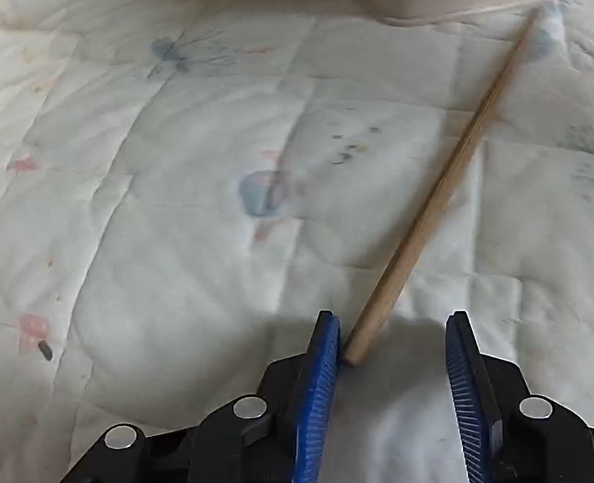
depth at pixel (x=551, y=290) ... 12.5 centimetres
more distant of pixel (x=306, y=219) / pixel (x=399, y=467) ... pixel (x=306, y=219)
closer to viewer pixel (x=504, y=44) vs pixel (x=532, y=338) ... pixel (x=532, y=338)
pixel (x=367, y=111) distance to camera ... 17.5 centimetres
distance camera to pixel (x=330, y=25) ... 21.2 centimetres
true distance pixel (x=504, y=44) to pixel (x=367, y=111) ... 9.2 centimetres
